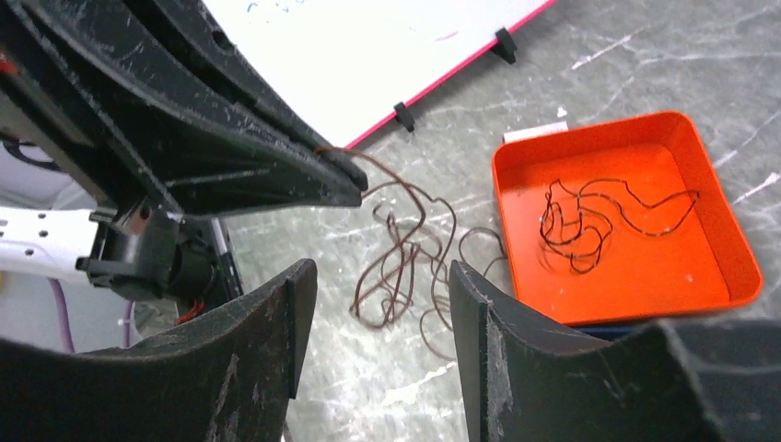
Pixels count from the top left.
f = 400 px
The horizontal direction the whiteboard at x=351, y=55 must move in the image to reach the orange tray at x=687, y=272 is right.
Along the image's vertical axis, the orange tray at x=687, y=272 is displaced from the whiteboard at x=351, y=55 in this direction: down.
